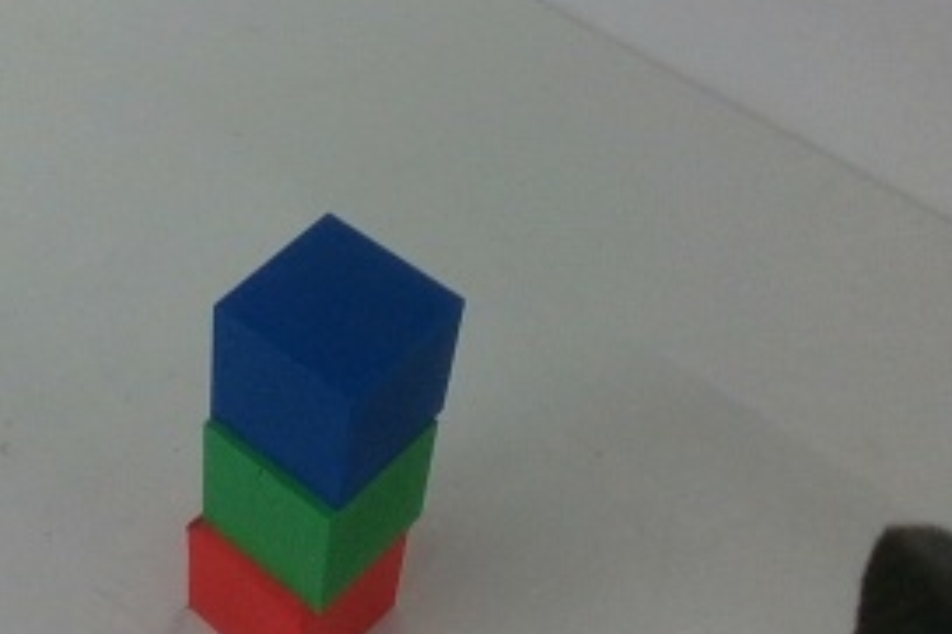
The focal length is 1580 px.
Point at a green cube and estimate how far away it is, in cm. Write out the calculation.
Location: (316, 544)
Opposite edges: (207, 515), (413, 519)
Size in the image = √((413 − 207)² + (519 − 515)²) = 206 px
Actual size ≈ 6.3 cm
Distance = focal length × actual size / size in the image = 1580 × 6.3 / 206 = 48.3 cm
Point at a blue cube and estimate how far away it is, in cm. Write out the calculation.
Location: (337, 327)
Opposite edges: (257, 450), (402, 261)
Size in the image = √((402 − 257)² + (450 − 261)²) = 238 px
Actual size ≈ 6.9 cm
Distance = focal length × actual size / size in the image = 1580 × 6.9 / 238 = 45.8 cm
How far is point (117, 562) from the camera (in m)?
0.540
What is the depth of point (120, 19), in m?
0.724
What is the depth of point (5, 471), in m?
0.561
